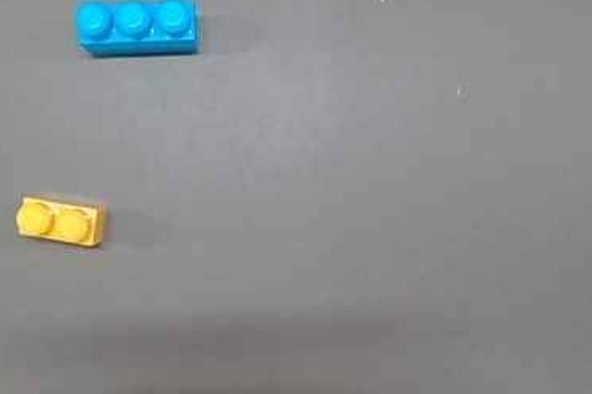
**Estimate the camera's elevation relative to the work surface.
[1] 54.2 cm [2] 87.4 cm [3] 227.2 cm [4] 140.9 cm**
1

